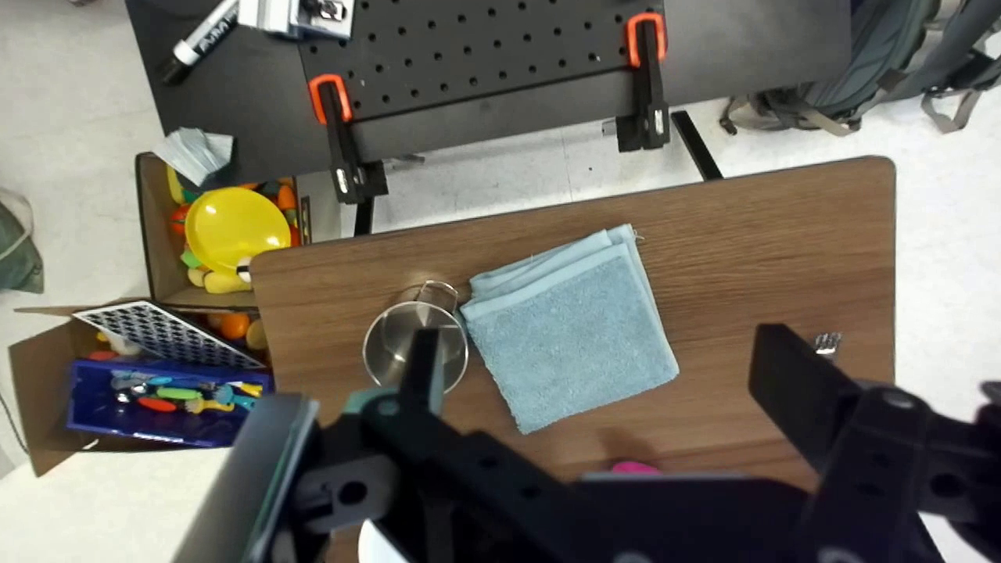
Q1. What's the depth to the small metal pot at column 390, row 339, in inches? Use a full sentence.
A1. The small metal pot at column 390, row 339 appears at a camera distance of 23.3 in.

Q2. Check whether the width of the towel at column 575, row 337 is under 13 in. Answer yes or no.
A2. Yes.

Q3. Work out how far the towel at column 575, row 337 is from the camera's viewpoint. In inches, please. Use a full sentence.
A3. The towel at column 575, row 337 has a depth from the camera of 22.6 in.

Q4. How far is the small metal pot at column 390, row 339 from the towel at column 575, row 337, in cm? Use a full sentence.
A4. The direct distance between the small metal pot at column 390, row 339 and the towel at column 575, row 337 works out to 18.9 cm.

